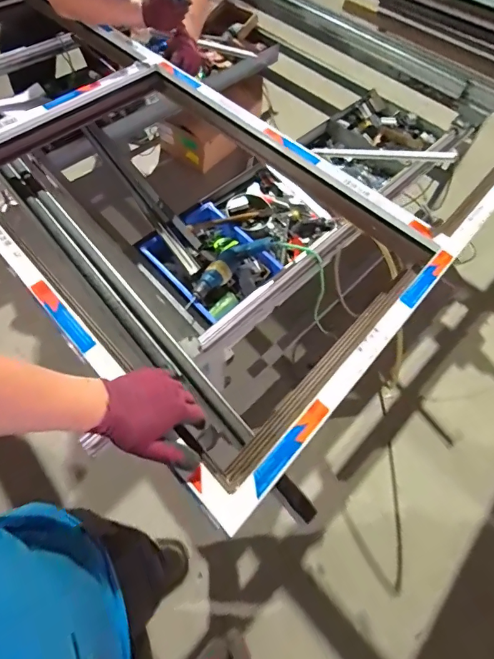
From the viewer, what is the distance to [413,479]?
159.0 centimetres

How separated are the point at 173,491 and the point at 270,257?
79.6 cm

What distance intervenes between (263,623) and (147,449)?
3.446 ft

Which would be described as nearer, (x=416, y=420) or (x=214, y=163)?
(x=416, y=420)

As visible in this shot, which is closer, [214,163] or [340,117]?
[340,117]

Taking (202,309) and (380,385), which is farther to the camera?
(380,385)

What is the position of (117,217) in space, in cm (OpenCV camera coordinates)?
(-68.9, -59.8, 207.5)

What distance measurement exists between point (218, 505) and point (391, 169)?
1267mm

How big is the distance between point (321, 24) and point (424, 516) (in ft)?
6.008

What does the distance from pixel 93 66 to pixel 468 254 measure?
1925 millimetres

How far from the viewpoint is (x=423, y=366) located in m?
1.699

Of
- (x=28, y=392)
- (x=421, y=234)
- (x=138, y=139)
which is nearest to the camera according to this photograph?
(x=28, y=392)

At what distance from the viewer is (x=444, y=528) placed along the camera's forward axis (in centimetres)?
150.5

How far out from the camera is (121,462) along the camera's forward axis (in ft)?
4.738

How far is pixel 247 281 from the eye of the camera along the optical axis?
1171 millimetres

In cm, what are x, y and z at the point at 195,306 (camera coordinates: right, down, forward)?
(-14.0, -7.4, 111.5)

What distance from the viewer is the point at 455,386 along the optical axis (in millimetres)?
1731

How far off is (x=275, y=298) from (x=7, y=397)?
2.240ft

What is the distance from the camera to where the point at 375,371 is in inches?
66.09

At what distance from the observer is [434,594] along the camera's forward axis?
1.434 meters

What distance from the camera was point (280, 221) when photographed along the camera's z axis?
1341mm

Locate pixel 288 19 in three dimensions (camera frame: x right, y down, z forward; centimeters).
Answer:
(20.2, -147.0, 169.5)

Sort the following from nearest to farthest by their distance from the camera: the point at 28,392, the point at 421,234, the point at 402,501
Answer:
1. the point at 28,392
2. the point at 421,234
3. the point at 402,501
